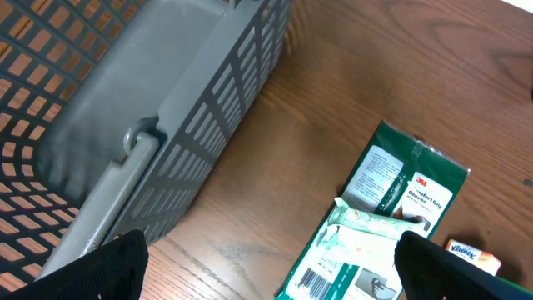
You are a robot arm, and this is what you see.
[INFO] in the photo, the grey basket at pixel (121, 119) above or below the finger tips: above
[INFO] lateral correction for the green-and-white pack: right
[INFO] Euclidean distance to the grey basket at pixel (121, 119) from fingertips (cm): 38
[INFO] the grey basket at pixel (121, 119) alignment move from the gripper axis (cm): left 22, down 6
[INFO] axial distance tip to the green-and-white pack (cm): 25
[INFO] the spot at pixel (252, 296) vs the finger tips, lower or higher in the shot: lower
